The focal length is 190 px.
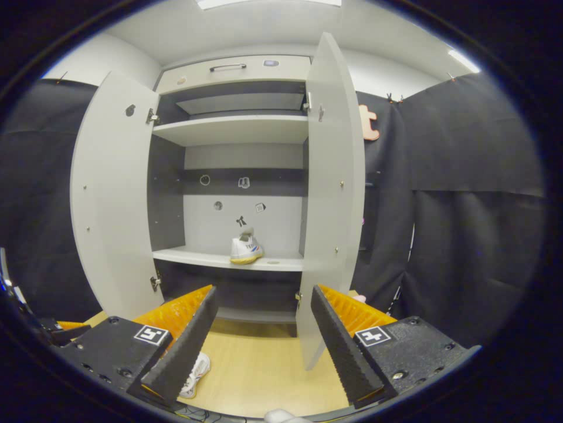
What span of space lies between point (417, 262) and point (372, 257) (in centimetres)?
31.3

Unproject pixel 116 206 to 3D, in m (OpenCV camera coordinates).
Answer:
(-0.393, -0.017, 0.317)

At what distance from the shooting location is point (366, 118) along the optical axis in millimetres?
901

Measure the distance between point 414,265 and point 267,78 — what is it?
124.8 cm

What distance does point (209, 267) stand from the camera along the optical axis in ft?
2.417

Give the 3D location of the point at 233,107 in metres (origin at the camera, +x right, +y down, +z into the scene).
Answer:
(-0.186, -0.491, 0.647)

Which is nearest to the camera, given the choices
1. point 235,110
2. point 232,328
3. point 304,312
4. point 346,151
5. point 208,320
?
point 208,320

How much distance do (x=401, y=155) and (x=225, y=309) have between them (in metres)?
1.220

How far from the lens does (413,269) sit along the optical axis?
87.6 cm

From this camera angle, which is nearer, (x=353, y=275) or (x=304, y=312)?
(x=304, y=312)

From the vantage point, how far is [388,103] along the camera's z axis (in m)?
0.870

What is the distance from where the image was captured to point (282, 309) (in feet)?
1.775

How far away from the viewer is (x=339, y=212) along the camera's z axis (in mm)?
247

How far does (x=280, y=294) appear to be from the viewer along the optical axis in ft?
2.093

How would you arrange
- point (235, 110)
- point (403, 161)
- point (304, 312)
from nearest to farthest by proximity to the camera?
point (304, 312), point (235, 110), point (403, 161)

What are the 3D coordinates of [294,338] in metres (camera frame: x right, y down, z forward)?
(0.057, 0.500, 0.509)

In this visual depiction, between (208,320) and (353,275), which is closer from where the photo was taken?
(208,320)

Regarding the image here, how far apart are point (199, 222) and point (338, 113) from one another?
2.249 feet

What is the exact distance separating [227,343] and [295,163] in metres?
0.791

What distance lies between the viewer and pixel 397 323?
0.229 ft

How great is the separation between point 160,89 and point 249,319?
0.911 meters

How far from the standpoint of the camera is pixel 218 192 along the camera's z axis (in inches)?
28.11
